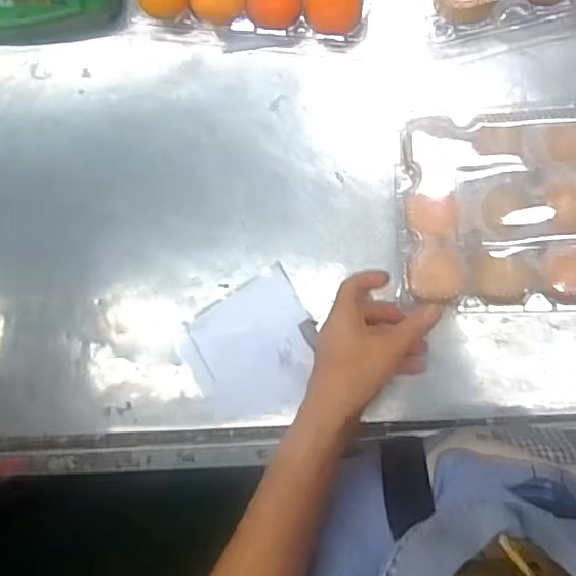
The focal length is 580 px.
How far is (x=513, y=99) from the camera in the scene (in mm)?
470

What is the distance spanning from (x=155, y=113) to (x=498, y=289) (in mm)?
344

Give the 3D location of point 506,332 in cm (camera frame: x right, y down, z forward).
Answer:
(18.9, 3.3, 49.2)

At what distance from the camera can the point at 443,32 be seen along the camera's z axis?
455 mm

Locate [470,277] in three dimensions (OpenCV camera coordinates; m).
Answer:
(0.147, -0.013, 0.451)

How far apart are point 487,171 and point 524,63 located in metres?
0.120

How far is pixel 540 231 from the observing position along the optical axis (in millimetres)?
428

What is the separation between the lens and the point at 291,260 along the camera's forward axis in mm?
530

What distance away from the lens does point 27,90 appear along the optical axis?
0.565 meters

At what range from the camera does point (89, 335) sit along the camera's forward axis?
1.890 ft

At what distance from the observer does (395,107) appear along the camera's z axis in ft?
1.624

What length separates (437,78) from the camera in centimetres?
48.5

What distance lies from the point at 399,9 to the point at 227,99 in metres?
0.181

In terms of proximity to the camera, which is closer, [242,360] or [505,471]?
[505,471]

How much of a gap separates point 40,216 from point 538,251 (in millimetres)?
451

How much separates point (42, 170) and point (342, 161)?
0.287 metres

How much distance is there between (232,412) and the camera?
0.551 metres

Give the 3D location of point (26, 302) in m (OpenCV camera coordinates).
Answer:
(-0.244, 0.004, 0.592)

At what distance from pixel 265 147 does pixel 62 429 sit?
1.042 feet
